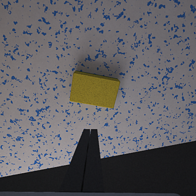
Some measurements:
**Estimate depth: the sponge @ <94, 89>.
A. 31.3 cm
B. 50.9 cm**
A

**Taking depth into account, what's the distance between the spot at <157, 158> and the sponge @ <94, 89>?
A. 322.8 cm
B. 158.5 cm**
B

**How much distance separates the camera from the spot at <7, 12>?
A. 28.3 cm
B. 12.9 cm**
A

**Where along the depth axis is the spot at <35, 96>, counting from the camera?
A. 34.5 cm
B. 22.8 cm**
A

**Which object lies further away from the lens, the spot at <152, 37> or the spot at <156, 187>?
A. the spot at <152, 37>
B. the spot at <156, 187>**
B

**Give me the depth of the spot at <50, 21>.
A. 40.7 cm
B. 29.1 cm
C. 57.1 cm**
B

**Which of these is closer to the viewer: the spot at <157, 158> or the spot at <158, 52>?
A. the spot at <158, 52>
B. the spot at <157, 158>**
A

